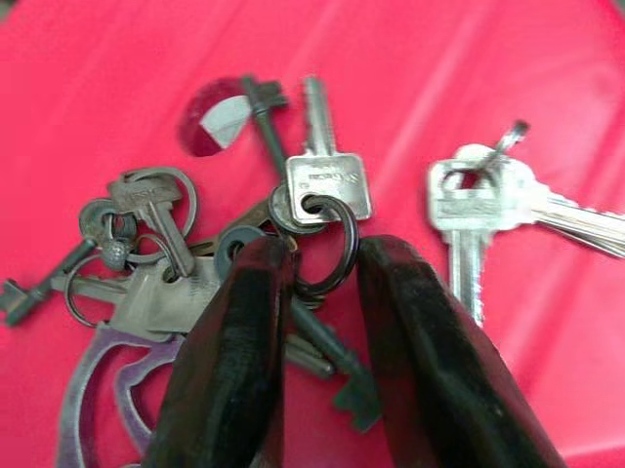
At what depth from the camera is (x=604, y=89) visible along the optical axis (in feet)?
0.366

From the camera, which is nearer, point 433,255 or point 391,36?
point 433,255

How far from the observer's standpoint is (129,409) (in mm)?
110

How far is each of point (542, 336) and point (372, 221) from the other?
0.052 meters

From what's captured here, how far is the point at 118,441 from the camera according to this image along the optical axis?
0.113 meters

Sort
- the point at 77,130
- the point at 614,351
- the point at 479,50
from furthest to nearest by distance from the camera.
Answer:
the point at 77,130 > the point at 479,50 > the point at 614,351

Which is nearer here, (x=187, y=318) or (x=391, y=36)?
(x=187, y=318)

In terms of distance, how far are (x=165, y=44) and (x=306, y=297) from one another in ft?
0.403

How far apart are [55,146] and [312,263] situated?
11.8 centimetres

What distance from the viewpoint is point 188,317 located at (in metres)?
0.109

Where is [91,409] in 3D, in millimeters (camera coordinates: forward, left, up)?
(115, 64, -52)

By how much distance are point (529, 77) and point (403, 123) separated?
0.129 ft

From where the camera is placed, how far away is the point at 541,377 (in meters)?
0.095

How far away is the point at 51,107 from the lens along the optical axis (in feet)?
0.546

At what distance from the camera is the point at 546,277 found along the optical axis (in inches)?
4.01

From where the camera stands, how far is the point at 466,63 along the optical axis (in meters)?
0.123

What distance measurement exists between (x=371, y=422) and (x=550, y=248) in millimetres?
65

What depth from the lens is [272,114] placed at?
0.135 meters

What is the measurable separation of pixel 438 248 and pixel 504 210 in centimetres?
2.0

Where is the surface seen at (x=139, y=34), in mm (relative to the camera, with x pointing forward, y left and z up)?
(165, 73, 83)

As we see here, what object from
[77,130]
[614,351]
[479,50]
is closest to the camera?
[614,351]

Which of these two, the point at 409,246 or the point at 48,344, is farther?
the point at 48,344

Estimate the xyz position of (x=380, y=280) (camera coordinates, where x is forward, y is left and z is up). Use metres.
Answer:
(0.079, -0.014, -0.010)
